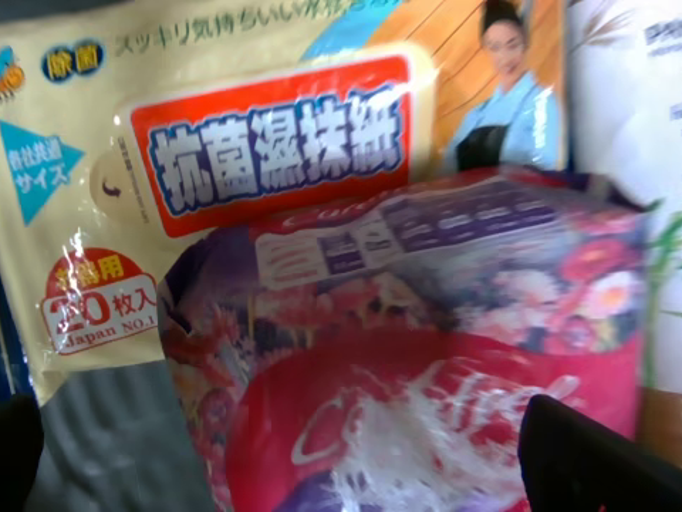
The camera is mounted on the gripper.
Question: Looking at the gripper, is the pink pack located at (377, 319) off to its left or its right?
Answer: Right

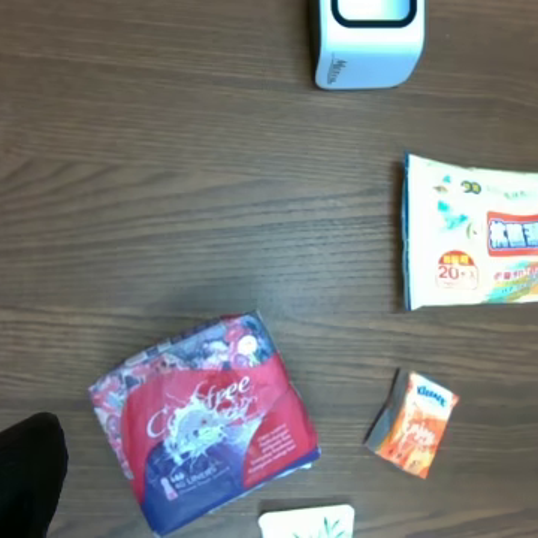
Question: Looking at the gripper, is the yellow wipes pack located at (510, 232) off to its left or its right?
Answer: Right

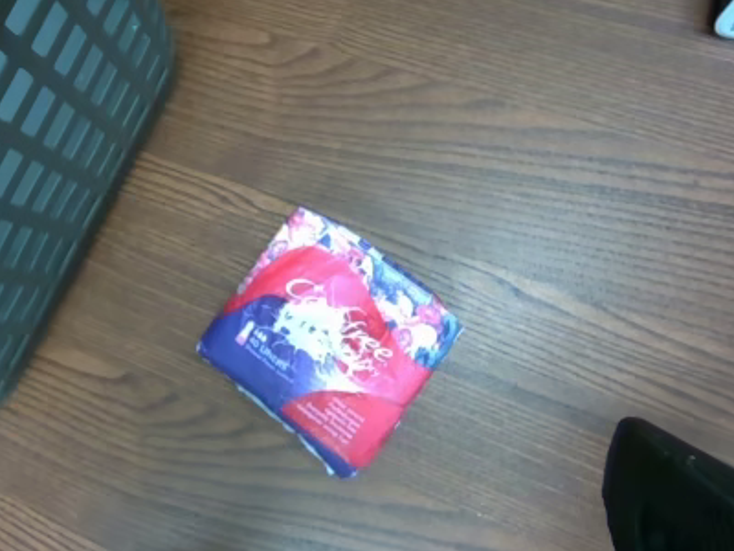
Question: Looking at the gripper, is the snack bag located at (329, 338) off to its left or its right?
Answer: Right

